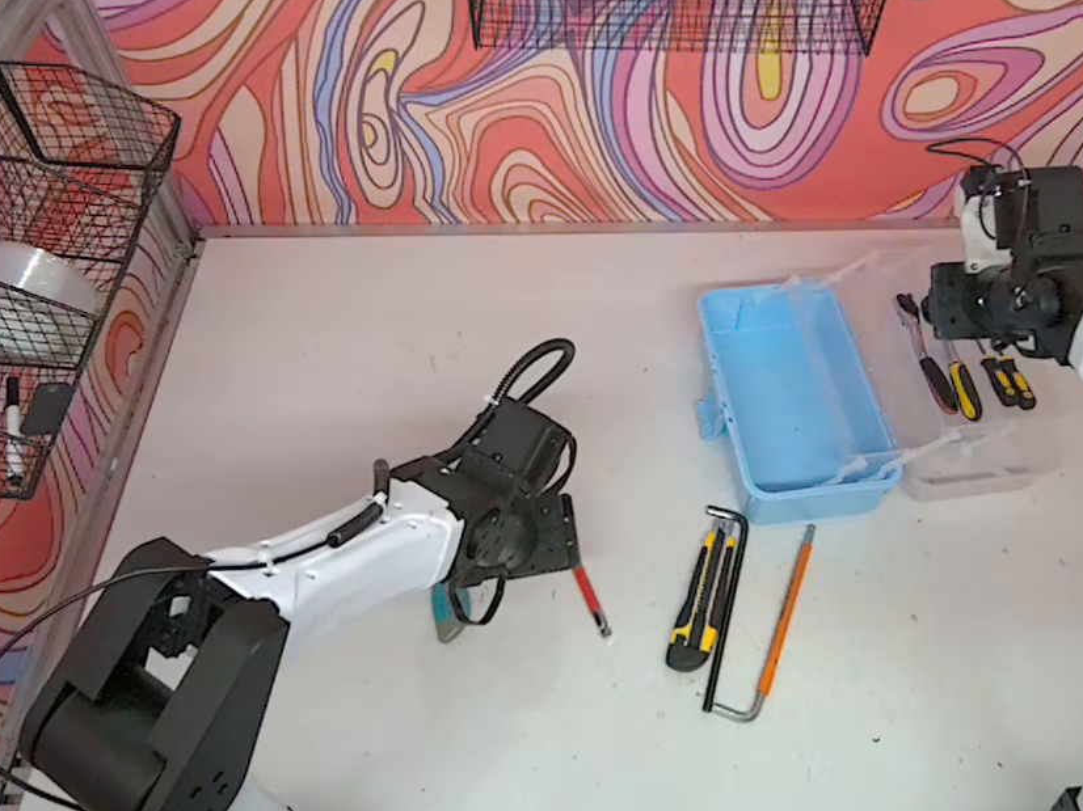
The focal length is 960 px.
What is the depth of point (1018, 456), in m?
1.022
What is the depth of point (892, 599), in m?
0.925
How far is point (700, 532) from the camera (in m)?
0.965
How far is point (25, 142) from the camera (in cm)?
89.5
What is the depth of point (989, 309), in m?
0.768
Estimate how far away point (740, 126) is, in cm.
117.7
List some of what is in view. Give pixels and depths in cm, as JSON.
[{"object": "yellow black utility knife", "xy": [696, 630], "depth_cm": 88.8}, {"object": "blue plastic tool box", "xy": [800, 431], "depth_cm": 104.1}, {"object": "black hex key", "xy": [740, 553], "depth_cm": 94.8}, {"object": "silver tape roll", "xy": [5, 271], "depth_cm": 74.9}]
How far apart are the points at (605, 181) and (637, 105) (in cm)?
12.4
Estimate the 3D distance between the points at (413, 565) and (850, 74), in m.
0.792
